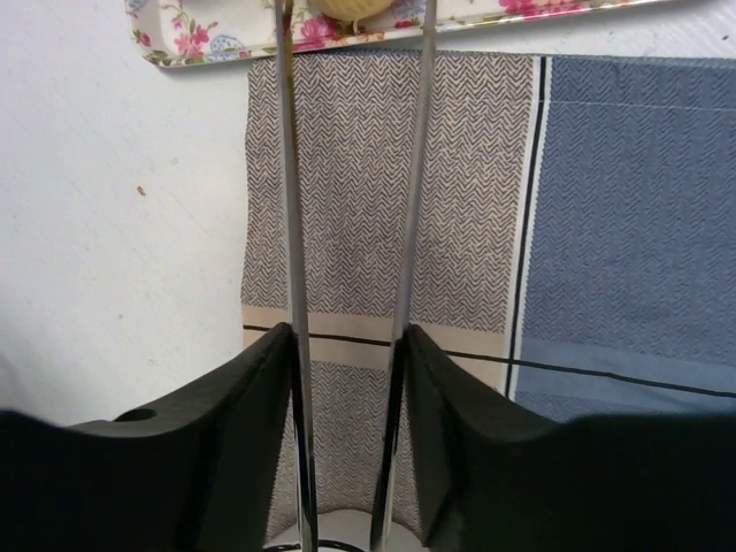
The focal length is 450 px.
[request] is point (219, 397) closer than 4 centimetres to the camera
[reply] No.
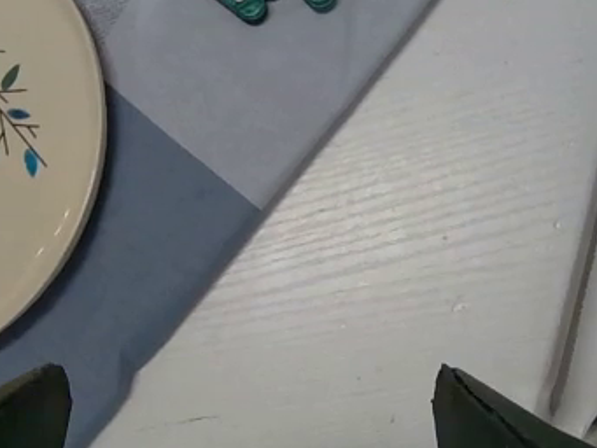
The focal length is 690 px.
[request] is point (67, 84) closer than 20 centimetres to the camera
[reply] No.
